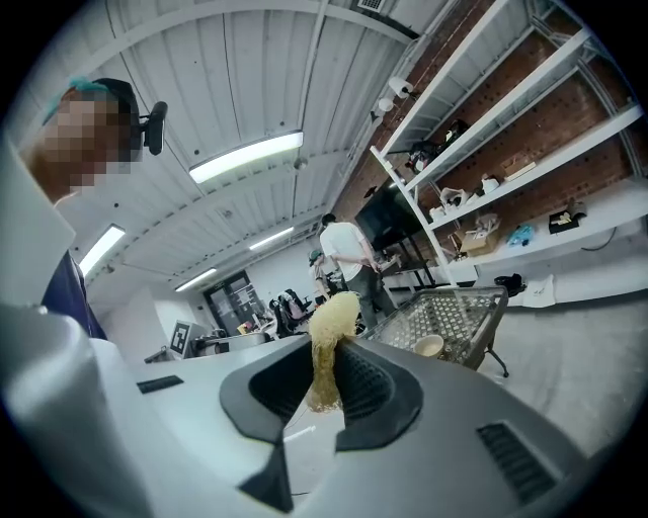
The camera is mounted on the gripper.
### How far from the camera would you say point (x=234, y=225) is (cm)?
Around 273 centimeters

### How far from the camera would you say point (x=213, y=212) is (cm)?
Around 208 centimeters

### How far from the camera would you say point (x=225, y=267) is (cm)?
Around 370 centimeters

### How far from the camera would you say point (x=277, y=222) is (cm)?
Around 366 centimeters

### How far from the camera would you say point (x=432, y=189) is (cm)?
Around 150 centimeters

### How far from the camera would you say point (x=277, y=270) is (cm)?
Around 468 centimeters

